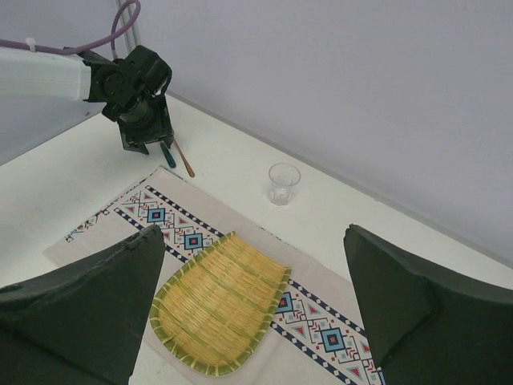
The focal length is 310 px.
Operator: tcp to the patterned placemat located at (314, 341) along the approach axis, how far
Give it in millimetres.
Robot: 49
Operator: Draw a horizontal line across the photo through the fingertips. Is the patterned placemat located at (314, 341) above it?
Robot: no
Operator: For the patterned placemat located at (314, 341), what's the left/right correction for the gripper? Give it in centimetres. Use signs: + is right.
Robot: 8.9
